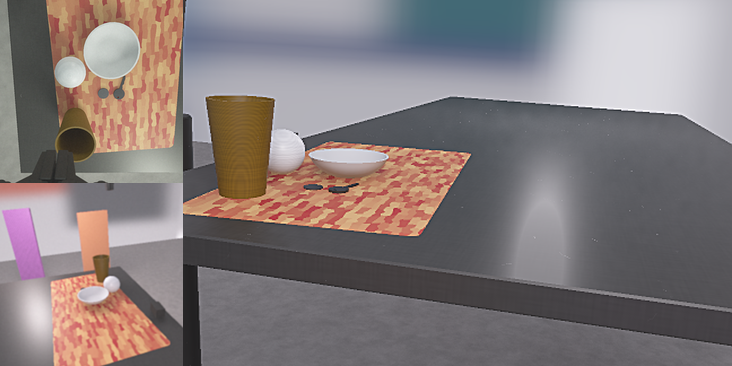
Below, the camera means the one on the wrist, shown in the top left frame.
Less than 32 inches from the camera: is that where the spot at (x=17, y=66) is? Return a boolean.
True
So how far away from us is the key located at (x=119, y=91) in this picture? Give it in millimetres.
About 476 millimetres.
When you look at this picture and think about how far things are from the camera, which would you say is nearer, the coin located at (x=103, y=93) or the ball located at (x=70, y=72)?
The ball.
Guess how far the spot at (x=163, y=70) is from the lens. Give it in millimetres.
About 472 millimetres.
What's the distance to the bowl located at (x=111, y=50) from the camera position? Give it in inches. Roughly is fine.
About 18 inches.
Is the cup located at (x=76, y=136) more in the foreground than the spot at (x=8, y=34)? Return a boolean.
True
